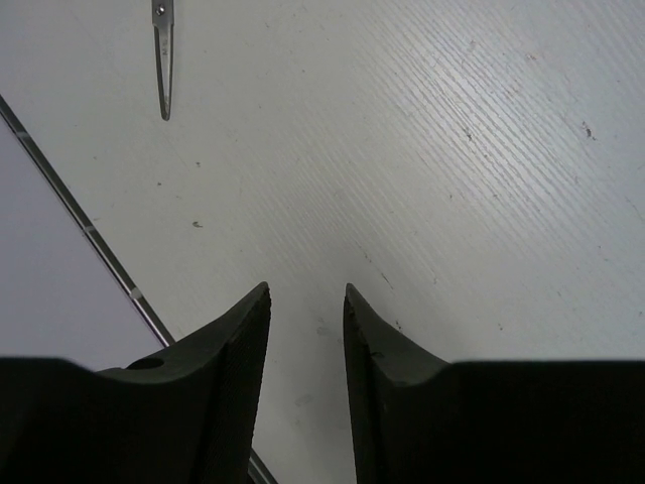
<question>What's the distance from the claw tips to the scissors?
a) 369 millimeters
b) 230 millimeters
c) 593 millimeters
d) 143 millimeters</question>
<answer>b</answer>
